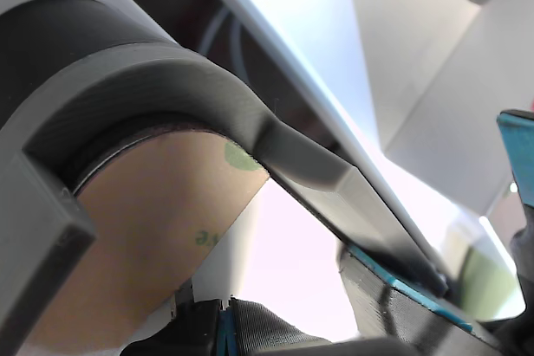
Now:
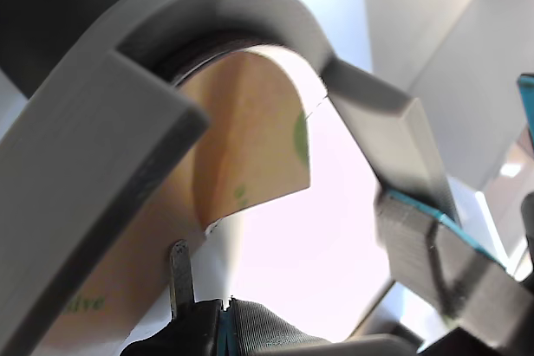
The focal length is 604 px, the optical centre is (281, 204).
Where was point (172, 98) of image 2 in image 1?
[55, 214]
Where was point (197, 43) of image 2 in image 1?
[107, 133]
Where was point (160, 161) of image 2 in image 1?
[49, 276]
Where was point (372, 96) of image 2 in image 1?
[308, 166]
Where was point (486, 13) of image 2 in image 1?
[492, 27]
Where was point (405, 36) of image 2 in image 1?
[405, 56]
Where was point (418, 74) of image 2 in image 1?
[421, 94]
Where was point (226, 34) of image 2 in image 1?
[139, 119]
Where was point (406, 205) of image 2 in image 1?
[363, 266]
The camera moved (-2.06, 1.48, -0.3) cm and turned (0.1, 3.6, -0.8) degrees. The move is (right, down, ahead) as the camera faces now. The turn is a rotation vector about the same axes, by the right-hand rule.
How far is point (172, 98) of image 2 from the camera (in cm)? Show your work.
Same point in image 1: (55, 214)
Lens distortion: too large to triangulate
Depth by eye ≈ 7.6 cm
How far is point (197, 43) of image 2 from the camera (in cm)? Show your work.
Same point in image 1: (107, 133)
Lens distortion: too large to triangulate
Depth by eye ≈ 9.6 cm
